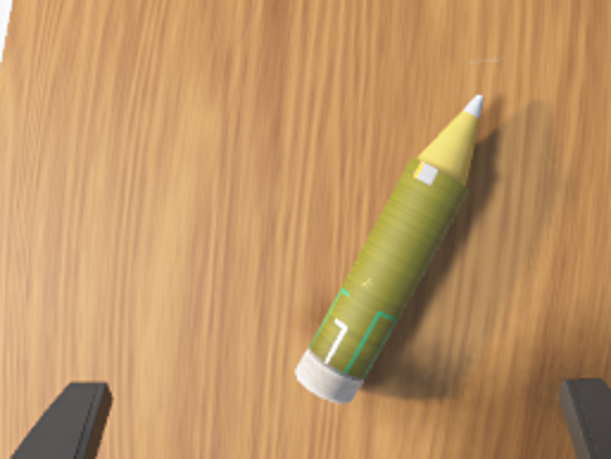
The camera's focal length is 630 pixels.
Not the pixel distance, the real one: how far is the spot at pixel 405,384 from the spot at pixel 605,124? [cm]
9.0
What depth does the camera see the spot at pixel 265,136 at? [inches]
6.8
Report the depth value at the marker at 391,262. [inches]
5.9
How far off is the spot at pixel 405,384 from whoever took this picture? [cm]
16.7
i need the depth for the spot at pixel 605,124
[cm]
15.7
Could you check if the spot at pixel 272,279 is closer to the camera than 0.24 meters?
Yes
